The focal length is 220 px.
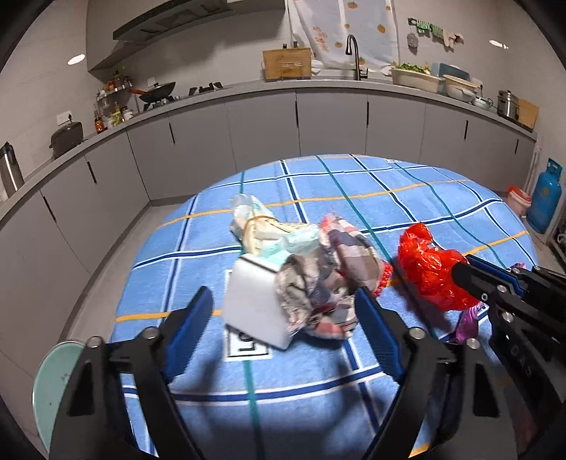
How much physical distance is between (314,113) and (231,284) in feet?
4.09

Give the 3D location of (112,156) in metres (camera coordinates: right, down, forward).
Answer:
(-1.161, -0.519, 1.080)

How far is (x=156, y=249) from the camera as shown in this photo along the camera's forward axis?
24.5cm

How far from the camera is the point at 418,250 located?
0.523 feet

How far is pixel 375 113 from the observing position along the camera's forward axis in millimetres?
1089

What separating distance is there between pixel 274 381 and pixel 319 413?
0.04m

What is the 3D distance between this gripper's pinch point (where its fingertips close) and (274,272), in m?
0.01

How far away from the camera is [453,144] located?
112.4cm

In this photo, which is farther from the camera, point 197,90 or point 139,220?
point 139,220

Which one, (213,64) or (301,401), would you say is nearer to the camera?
(301,401)

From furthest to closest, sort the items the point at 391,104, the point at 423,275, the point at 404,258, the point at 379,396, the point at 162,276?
1. the point at 391,104
2. the point at 162,276
3. the point at 404,258
4. the point at 423,275
5. the point at 379,396

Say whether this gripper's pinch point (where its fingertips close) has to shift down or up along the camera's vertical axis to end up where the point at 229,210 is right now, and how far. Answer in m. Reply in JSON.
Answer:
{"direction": "up", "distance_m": 0.065}

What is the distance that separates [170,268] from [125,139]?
1.58 m

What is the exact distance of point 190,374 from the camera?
0.13 metres

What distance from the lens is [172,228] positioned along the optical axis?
278 mm

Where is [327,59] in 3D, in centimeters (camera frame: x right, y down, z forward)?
(34.9, -137.0, 130.5)

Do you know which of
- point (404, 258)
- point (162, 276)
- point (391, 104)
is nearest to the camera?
point (404, 258)

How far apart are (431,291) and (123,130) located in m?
1.81

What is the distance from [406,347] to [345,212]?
0.23 m

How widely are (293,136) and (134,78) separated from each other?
5.634ft

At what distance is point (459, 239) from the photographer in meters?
0.22

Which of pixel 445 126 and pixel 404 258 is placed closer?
pixel 404 258

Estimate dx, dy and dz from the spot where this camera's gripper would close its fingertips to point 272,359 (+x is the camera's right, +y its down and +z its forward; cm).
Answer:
(-0.8, 6.0, 1.4)

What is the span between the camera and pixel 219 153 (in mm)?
1319

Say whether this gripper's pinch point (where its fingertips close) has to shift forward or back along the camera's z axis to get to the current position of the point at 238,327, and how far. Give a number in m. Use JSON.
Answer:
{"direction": "forward", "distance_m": 0.020}

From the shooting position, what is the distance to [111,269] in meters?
1.07

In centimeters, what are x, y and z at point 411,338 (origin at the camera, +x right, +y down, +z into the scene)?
(4.8, 4.0, 6.5)
